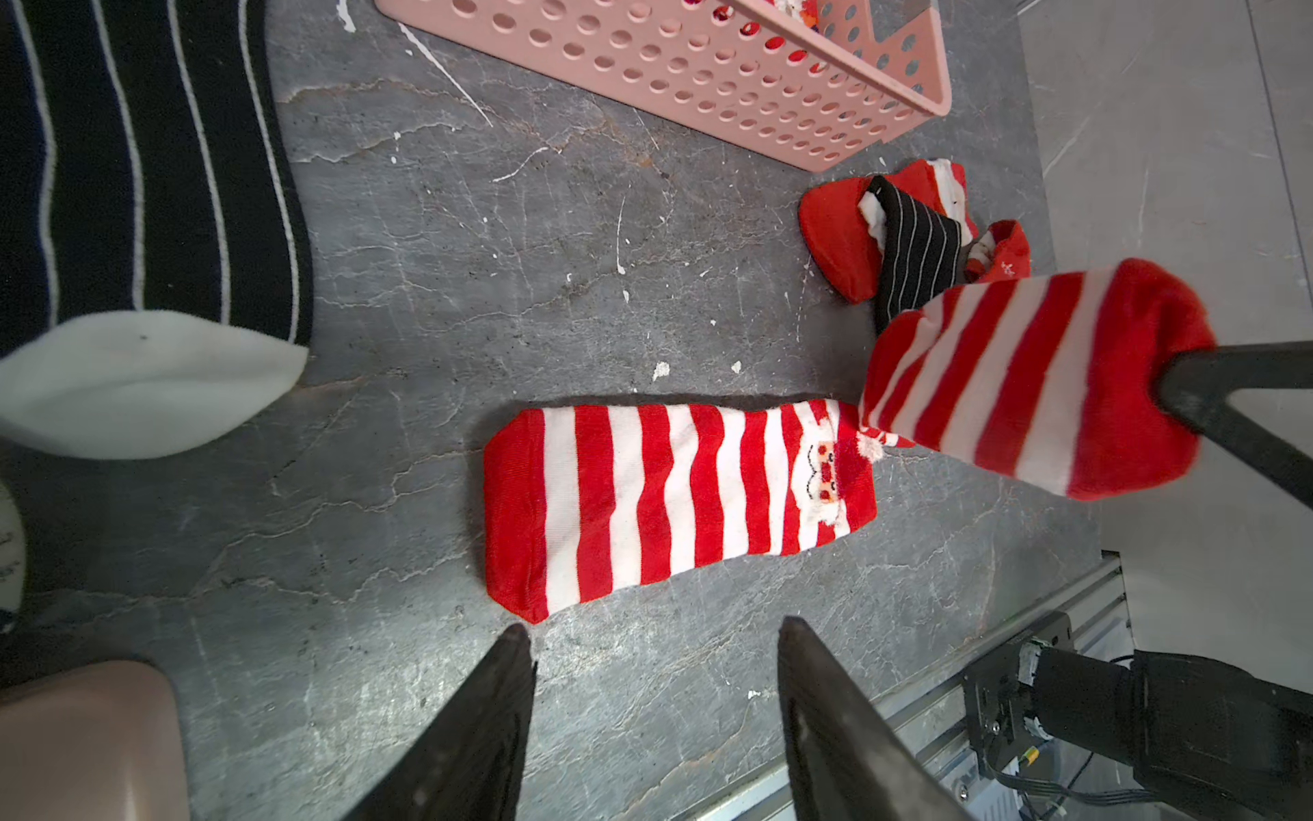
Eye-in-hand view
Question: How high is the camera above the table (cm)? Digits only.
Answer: 19.2

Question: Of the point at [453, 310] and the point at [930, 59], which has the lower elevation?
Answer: point at [453, 310]

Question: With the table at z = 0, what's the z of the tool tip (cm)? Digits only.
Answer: 10.6

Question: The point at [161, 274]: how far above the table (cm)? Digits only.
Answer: 1.6

